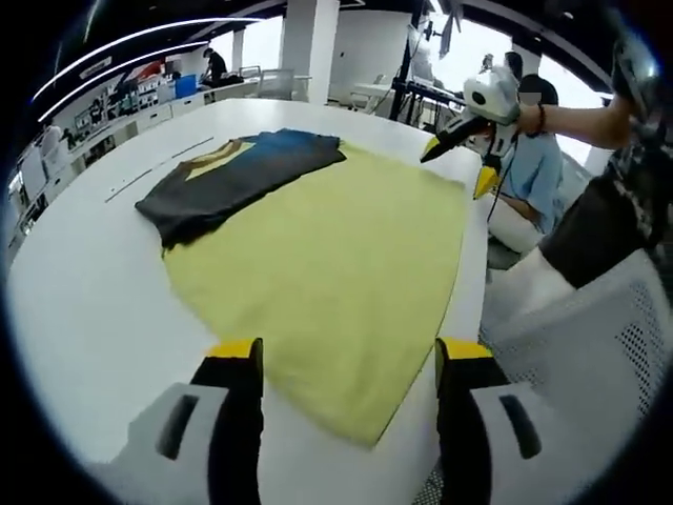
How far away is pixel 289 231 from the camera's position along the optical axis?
216mm

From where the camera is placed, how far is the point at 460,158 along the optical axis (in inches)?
17.98

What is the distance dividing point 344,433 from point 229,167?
348 mm

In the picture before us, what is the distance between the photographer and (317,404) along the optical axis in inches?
4.46

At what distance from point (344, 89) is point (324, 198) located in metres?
4.991

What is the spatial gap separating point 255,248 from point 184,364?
0.122 metres

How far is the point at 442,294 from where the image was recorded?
0.183 meters

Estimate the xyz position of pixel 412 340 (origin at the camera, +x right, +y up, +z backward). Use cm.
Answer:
(4.9, -6.8, -15.1)

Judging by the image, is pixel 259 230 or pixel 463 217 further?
pixel 463 217

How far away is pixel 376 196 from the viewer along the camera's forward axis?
279 mm

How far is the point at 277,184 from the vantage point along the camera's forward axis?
266mm

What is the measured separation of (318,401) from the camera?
0.115 meters

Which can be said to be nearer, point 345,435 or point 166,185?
point 345,435

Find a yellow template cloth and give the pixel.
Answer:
(326, 263)

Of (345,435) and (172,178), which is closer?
(345,435)

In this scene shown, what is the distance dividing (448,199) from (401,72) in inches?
29.78

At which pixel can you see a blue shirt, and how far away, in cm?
[525, 168], 63.8 cm

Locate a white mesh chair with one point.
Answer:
(589, 358)

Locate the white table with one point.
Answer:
(84, 284)

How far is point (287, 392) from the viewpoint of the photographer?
0.382 ft

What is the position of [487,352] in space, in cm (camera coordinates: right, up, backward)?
(7.0, -5.1, -8.5)
